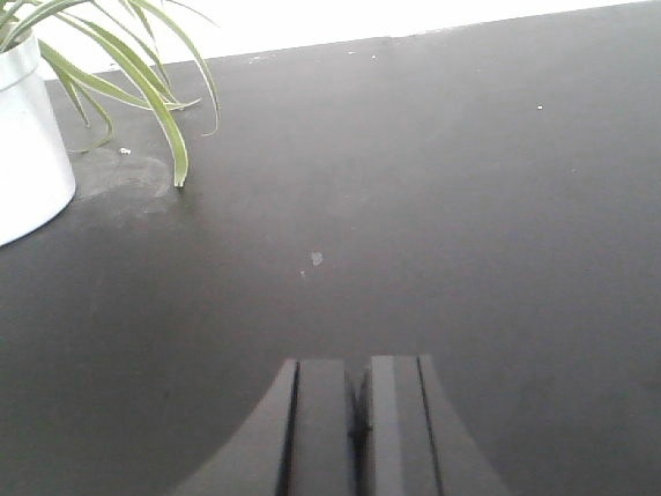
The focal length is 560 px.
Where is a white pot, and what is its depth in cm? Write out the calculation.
Location: (37, 179)
Opposite edges: (37, 44), (37, 227)
Size in pixels = 227 − 44 = 183 px
Physical size ≈ 13.8 cm
Distance from the camera = focal length × physical size ÷ size in pixels = 560 × 13.8 ÷ 183 = 42.2 cm
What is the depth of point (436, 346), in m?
0.298
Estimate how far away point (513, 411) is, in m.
0.259
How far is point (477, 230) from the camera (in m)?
0.376
